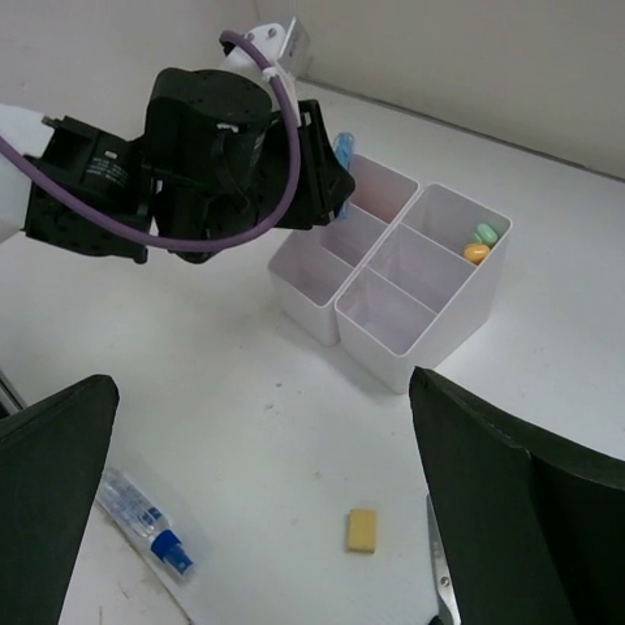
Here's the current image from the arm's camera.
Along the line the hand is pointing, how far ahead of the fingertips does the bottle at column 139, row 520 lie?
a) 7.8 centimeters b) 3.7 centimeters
a

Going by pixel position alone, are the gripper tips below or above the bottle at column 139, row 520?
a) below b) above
b

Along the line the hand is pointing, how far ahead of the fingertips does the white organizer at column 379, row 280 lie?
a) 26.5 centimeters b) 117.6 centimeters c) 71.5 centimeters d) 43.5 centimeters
a

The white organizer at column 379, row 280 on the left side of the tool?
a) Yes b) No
b

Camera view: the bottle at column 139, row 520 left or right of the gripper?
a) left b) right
a

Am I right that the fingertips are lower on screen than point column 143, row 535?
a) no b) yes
a

